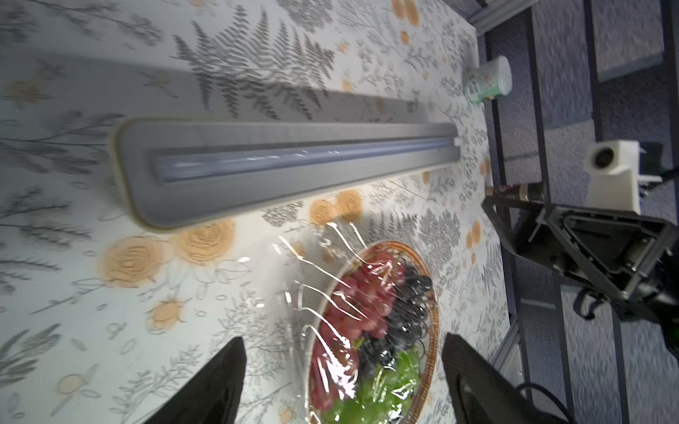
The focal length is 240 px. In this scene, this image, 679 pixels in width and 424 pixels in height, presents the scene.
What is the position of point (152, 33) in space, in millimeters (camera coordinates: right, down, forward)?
(-128, -112, 160)

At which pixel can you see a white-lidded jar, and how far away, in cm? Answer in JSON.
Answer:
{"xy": [488, 78], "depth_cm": 46.4}

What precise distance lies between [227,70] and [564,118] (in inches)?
26.29

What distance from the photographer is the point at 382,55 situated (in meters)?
0.325

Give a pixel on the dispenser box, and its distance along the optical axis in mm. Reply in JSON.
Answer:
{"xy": [286, 165], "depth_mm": 154}

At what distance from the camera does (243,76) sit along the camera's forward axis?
0.199 meters

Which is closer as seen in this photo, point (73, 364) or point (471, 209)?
point (73, 364)

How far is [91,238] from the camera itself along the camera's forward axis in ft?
0.448

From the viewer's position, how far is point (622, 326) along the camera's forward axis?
0.504m

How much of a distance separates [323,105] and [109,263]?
0.687 feet

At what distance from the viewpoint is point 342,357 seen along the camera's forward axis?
190 mm

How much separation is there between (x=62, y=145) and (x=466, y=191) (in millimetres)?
535

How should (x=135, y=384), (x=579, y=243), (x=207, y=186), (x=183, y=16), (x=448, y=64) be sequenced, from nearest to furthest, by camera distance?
(x=207, y=186)
(x=135, y=384)
(x=183, y=16)
(x=579, y=243)
(x=448, y=64)

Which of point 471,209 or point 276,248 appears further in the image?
point 471,209

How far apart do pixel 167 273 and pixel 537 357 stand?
85.6 cm

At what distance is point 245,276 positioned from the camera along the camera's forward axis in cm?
19.1

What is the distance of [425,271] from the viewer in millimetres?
291

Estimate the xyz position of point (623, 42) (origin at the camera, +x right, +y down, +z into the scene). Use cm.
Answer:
(52.8, -29.7, 44.8)

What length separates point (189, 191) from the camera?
0.118 m
